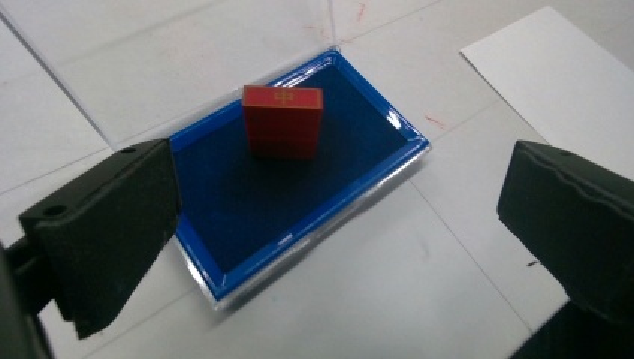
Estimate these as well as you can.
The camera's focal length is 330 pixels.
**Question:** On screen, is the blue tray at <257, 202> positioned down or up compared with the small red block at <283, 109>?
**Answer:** down

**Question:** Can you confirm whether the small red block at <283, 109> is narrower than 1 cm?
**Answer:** no

